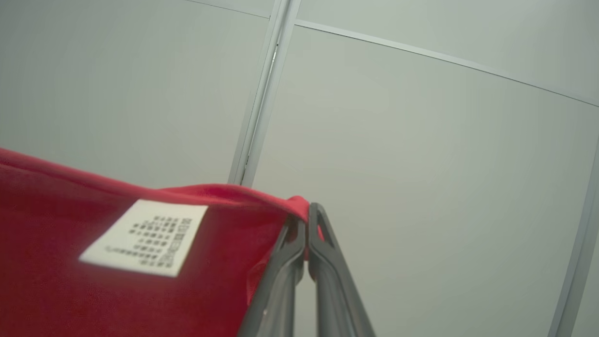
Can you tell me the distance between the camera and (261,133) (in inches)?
27.83

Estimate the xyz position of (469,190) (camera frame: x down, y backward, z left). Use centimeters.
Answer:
(6.3, -67.3, -48.7)

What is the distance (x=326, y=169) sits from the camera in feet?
2.281

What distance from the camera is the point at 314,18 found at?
71.4cm

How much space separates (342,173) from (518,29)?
2.197 ft

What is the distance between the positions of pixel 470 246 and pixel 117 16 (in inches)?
49.37

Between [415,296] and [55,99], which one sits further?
[55,99]

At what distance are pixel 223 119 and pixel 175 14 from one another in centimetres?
34.5

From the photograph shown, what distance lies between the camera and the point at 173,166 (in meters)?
0.718

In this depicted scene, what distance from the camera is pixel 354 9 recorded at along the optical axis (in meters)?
0.712

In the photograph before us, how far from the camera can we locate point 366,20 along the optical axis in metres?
0.709

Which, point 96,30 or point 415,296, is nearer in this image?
point 415,296

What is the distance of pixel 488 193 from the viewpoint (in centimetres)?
67.0

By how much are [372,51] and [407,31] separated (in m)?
0.115

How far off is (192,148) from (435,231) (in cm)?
75.6

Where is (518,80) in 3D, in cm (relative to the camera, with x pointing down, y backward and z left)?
(-25.9, -68.7, -63.6)

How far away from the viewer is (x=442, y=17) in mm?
702

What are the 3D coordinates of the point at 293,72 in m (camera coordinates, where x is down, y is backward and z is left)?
(-0.276, -0.712, 0.019)

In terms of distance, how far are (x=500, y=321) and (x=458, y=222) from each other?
0.317 meters

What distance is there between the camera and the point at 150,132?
723 mm
